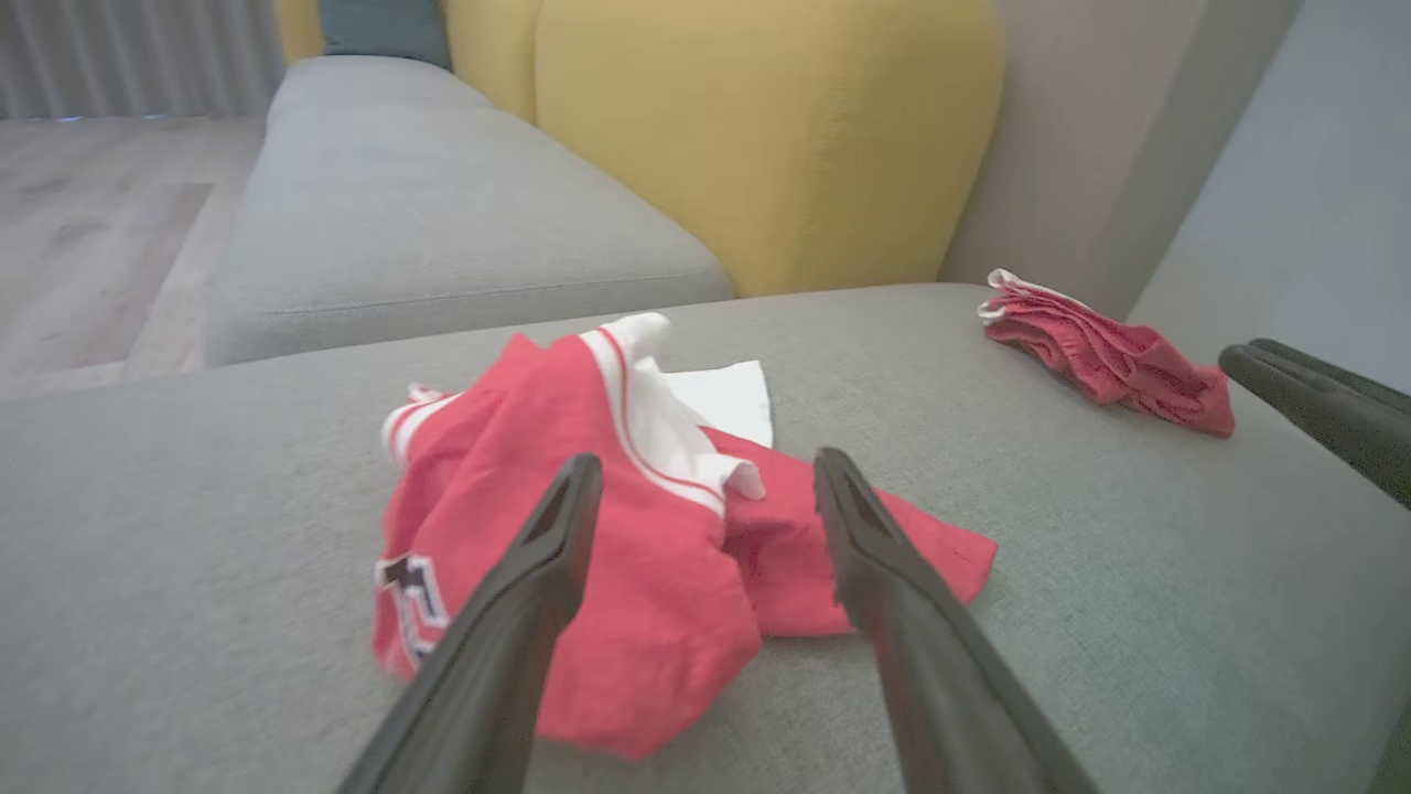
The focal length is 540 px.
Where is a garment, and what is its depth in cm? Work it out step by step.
Location: (1119, 360)
Edge pixels: (1092, 401), (1123, 324)
Size in pixels = sqrt((1123 - 1092)**2 + (401 - 324)**2) = 83 px
Actual size ~ 5.8 cm
Distance = focal length * actual size / size in pixels = 540 * 5.8 / 83 = 37.7 cm
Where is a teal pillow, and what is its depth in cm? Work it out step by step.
Location: (394, 29)
Edge pixels: (324, 34), (444, 34)
Size in pixels = 444 - 324 = 120 px
Actual size ~ 43.1 cm
Distance = focal length * actual size / size in pixels = 540 * 43.1 / 120 = 193.9 cm
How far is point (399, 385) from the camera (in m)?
0.318
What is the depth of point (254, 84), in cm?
259.0
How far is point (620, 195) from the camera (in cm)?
80.5
